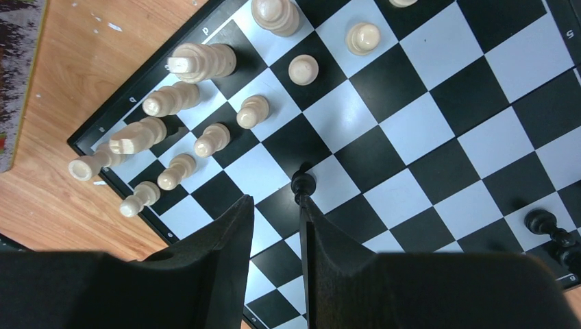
Q1. gap between jaw tips and the board seen at (430, 127)?
A: 33.6 cm
B: 18.2 cm
C: 9.8 cm
D: 62.2 cm
A1. C

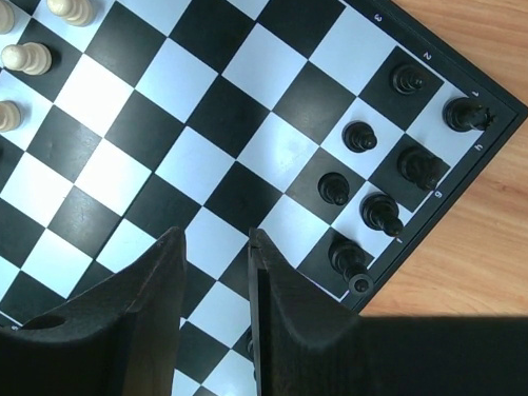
Q2. gap between jaw tips and the board seen at (193, 104)?
A: 39.9 cm
B: 10.6 cm
C: 77.3 cm
D: 20.6 cm
A2. B

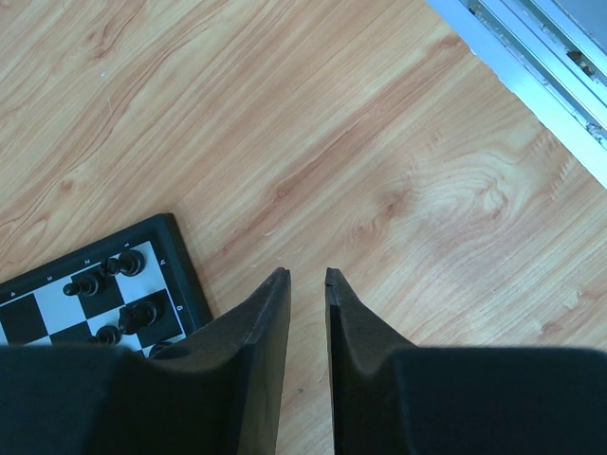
Q3. gap between jaw tips and the black pawn seen at (82, 286)?
A: 5.9 cm
B: 19.1 cm
C: 34.3 cm
D: 10.7 cm
A3. B

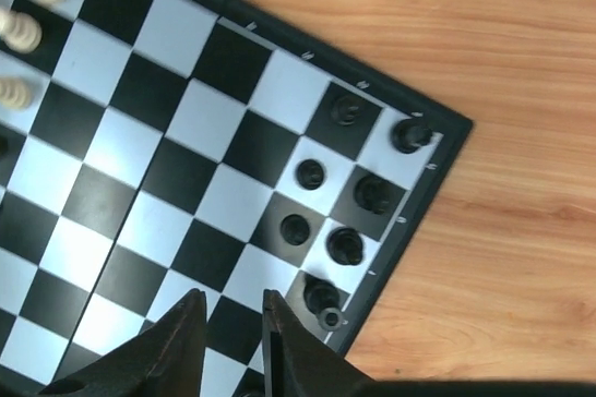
Q4. gap between jaw tips and the board seen at (139, 190)?
A: 7.4 cm
B: 32.2 cm
C: 12.1 cm
D: 19.8 cm
A4. C

